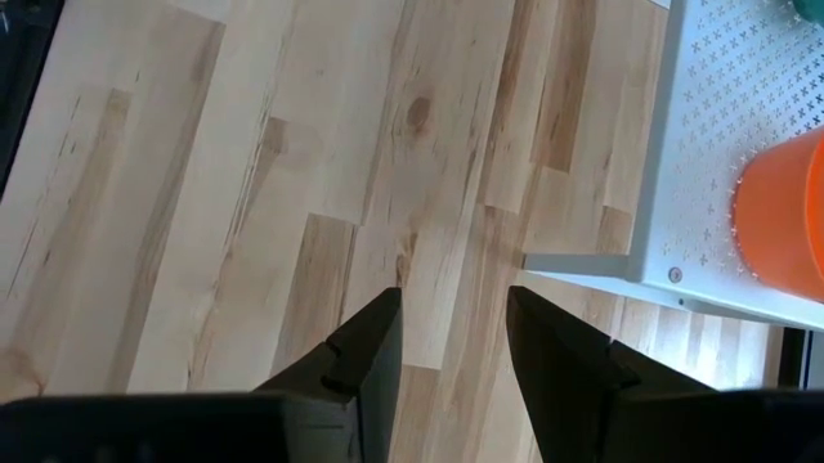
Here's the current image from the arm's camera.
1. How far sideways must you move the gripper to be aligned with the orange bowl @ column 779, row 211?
right by 18.9 centimeters
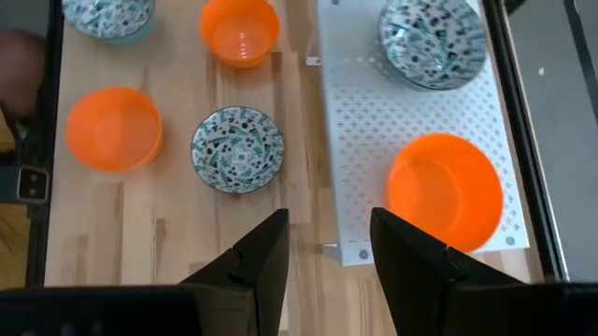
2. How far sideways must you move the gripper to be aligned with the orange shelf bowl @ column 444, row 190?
right by 14.2 centimeters
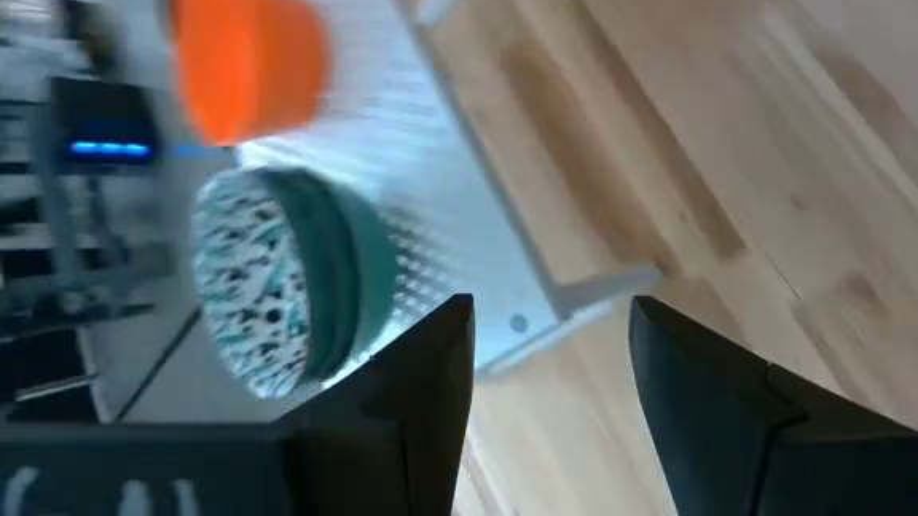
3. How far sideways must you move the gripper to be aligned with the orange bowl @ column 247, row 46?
left by 16.6 centimeters
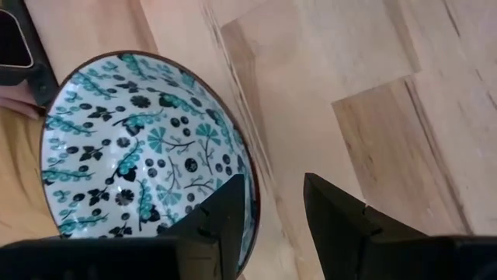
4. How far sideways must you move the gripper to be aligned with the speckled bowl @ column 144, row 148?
left by 7.7 centimeters
